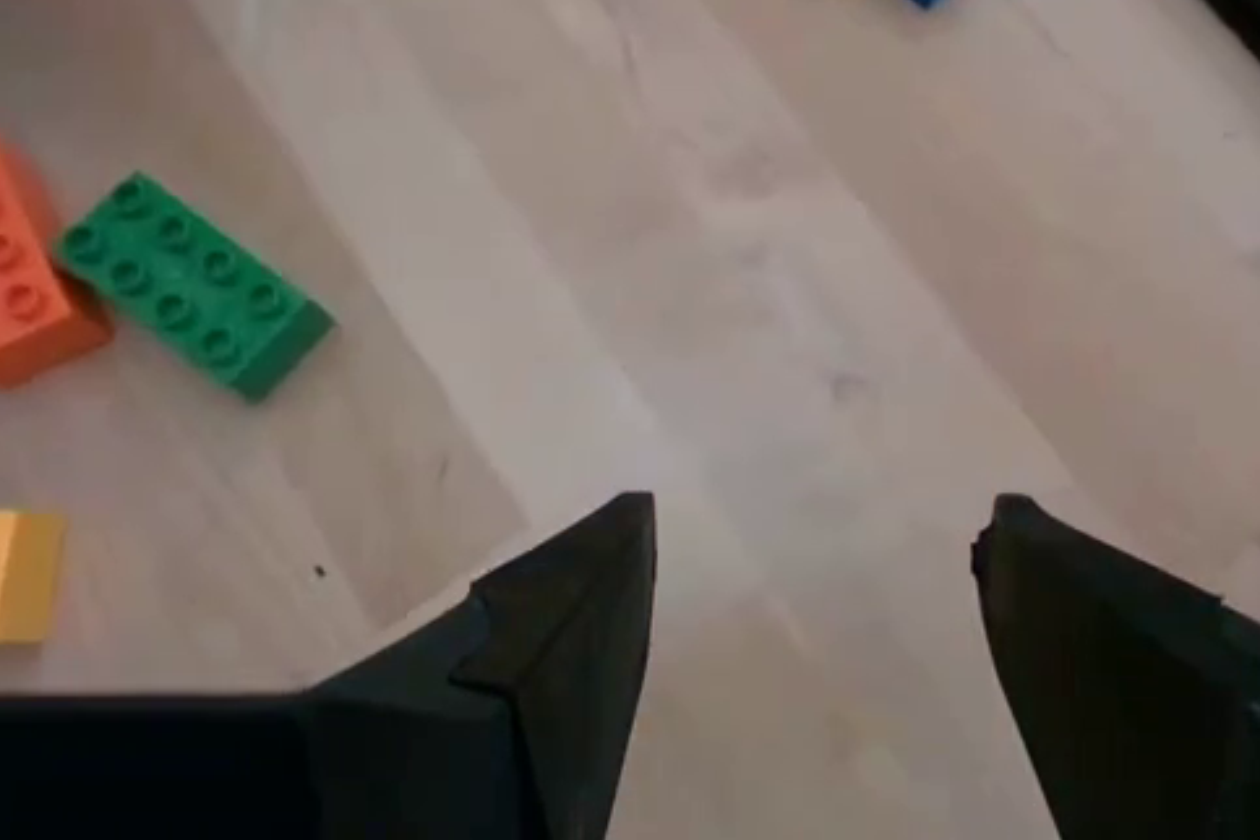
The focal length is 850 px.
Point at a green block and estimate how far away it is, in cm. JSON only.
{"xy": [147, 251], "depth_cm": 22.8}
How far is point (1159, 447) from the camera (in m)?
0.260
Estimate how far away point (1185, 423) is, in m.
0.263
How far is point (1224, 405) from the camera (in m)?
0.266
